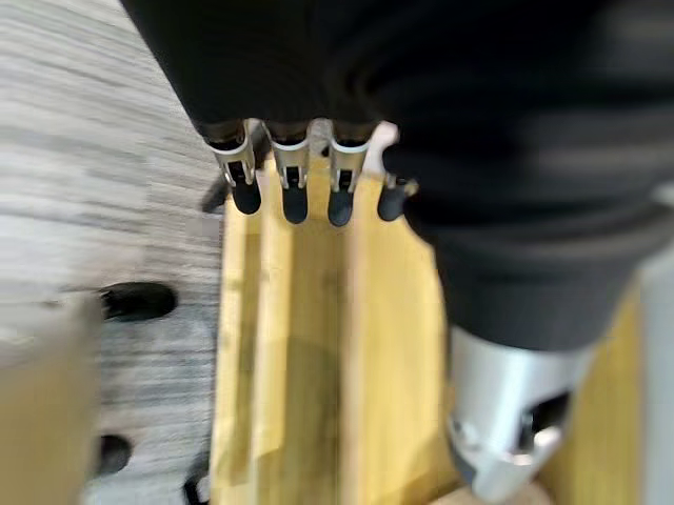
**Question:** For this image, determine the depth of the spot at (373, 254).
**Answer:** about 8.1 inches

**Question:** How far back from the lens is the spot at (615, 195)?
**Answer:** about 1.8 inches

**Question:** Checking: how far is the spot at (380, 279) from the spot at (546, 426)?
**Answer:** about 5.7 inches

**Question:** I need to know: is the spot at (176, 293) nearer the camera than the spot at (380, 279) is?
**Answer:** no

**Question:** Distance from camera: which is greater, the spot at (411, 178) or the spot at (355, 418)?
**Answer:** the spot at (355, 418)

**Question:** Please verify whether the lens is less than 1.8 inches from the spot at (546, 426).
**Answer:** no

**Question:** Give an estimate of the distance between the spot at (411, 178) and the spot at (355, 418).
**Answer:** about 6.9 inches

